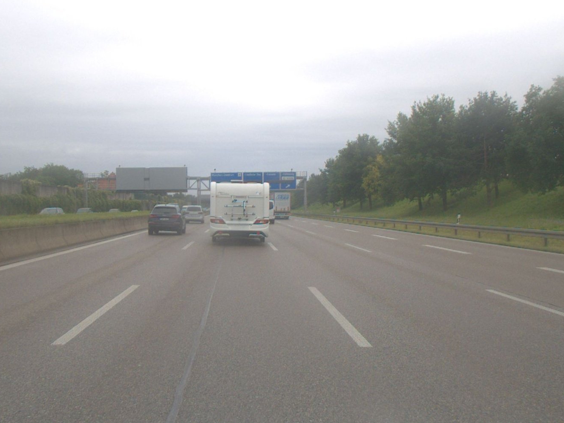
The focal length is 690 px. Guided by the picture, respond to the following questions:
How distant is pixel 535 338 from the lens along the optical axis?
28.2ft

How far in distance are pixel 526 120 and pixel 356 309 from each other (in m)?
48.8

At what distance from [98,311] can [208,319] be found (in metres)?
1.80

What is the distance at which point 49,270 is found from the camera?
54.1 ft

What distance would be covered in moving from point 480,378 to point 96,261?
1466 centimetres

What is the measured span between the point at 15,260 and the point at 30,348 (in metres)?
12.6

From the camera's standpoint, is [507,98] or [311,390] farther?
[507,98]

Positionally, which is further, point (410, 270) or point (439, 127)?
point (439, 127)

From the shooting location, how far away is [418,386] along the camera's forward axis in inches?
244

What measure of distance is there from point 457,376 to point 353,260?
14.8 meters

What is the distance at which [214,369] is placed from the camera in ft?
21.8

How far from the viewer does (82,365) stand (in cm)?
668

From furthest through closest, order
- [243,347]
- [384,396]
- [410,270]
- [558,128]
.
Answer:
1. [558,128]
2. [410,270]
3. [243,347]
4. [384,396]

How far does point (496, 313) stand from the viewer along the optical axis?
10699 millimetres

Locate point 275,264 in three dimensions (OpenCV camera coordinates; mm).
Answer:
(-183, 1408, 19237)

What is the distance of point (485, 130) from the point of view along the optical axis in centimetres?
6979

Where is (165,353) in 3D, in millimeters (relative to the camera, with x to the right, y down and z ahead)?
(-1235, 1441, 7270)

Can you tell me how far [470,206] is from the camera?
76.1m

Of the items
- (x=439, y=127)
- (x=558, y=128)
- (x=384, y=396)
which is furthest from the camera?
(x=439, y=127)

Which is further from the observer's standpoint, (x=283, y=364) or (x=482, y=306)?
(x=482, y=306)

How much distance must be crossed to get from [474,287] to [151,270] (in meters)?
7.61

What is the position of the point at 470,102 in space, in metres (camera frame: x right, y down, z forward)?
(20.66, -11.37, 76.22)

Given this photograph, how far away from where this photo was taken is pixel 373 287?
1382 cm
